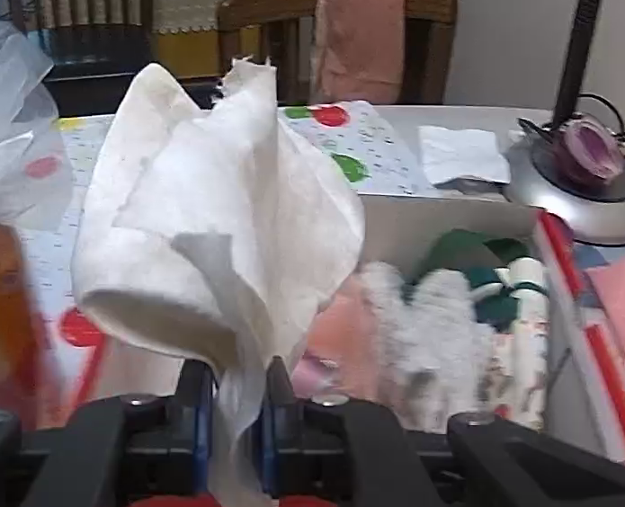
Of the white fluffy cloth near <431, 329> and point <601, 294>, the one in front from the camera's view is the white fluffy cloth near <431, 329>.
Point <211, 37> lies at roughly 201.0 cm from the camera.
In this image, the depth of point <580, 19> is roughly 59.2 cm.
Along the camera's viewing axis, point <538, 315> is 39.2 cm out.
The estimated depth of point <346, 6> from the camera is 113.3 cm.
